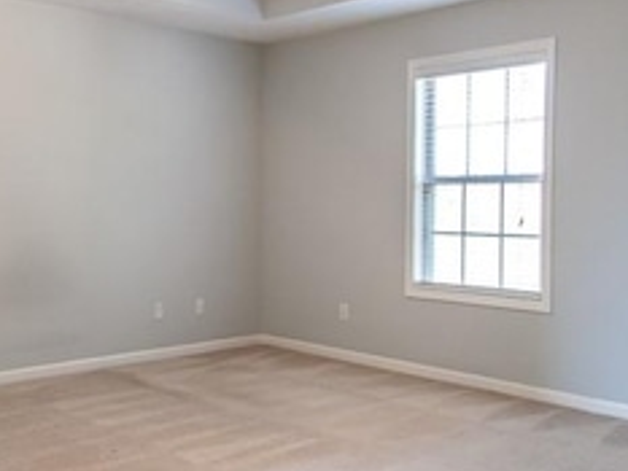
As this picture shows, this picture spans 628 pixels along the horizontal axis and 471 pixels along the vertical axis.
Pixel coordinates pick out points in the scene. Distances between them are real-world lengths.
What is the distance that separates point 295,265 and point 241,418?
7.39 feet

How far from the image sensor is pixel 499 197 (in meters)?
5.64

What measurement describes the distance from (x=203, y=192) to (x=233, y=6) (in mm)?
1504

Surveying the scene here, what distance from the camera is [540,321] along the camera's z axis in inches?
212

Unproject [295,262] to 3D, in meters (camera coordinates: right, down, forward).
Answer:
(-0.19, 0.22, 6.77)

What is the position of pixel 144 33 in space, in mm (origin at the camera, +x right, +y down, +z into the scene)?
(-1280, -1511, 5956)

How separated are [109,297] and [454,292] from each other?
95.4 inches

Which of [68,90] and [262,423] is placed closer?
[262,423]

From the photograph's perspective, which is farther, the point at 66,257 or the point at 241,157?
the point at 241,157

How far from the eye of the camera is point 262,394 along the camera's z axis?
5.25m

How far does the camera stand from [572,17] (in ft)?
17.0

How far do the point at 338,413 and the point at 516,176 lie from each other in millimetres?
1944

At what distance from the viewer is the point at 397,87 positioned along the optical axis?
6022 mm

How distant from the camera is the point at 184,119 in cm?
632

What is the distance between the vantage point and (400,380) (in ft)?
18.9

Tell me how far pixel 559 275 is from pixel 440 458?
169 centimetres

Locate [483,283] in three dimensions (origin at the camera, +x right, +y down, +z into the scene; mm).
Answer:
(1089, 317, 5732)

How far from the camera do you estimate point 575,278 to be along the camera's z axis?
17.2 ft

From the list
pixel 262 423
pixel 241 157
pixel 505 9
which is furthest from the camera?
pixel 241 157

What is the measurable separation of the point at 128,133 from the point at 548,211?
2.91m

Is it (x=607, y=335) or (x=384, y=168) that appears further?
(x=384, y=168)

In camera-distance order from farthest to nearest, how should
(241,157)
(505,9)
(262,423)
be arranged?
(241,157), (505,9), (262,423)

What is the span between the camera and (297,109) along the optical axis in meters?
6.68
